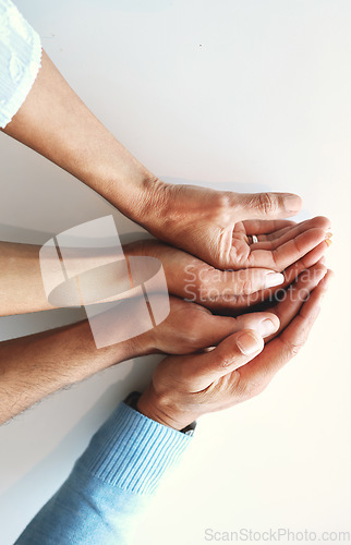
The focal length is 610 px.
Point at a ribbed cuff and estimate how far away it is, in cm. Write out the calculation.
Pixel: (133, 451)
Endpoints: (80, 458), (189, 443)
Span in the image = √((189 − 80)² + (458 − 443)²) = 110 px
Physical span ≈ 8.5 cm
Distance = focal length × physical span / span in the image = 610 × 8.5 / 110 = 47.1 cm
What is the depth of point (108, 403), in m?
0.51
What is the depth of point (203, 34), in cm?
46.0
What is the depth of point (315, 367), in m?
0.49
